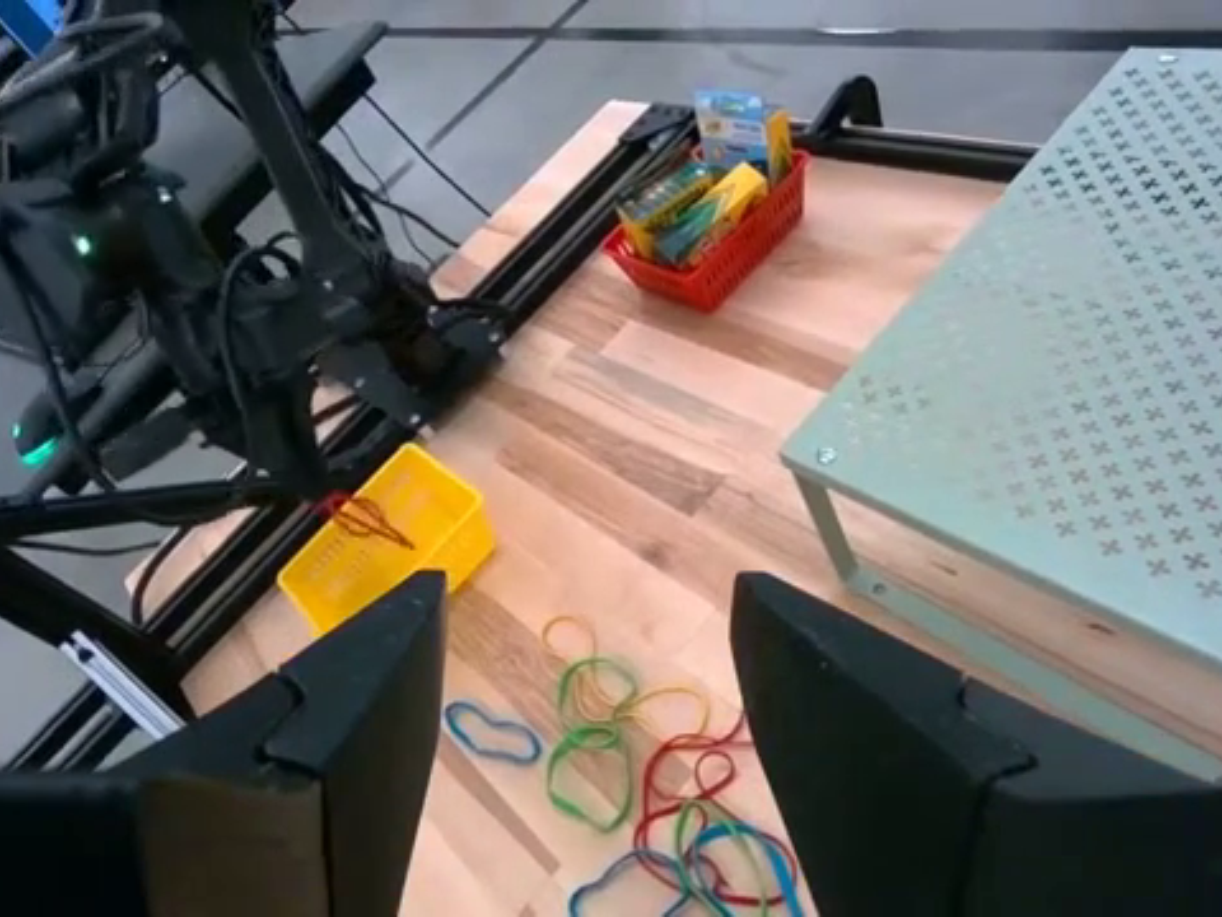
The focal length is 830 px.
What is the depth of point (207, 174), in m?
1.01
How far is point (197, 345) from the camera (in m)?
0.46
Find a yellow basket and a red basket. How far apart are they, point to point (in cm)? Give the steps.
Yellow basket: pixel (344, 569), depth ≈ 67.0 cm
Red basket: pixel (701, 289), depth ≈ 66.3 cm
Gap in the image plane ≈ 36.5 cm
Depth gap = 67.0 - 66.3 = 0.7 cm
Straight-line distance = √(gap in the image plane² + depth gap²) = √(36.5² + 0.7²) = 36.5 cm
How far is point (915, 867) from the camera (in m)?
0.07
